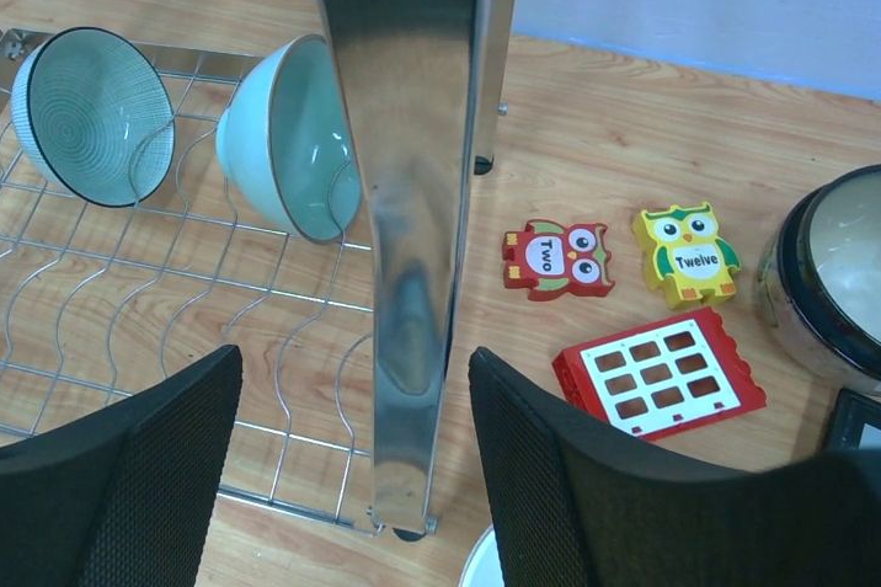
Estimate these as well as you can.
**Question:** Not the length, the width: how wide is the owl toy seen at (555, 255)? Use cm. Digits only.
**Answer:** 7.0

**Question:** How much is the distance from the bowl seen at (91, 112) to the owl toy seen at (555, 255)? Use cm. Digits only.
**Answer:** 32.7

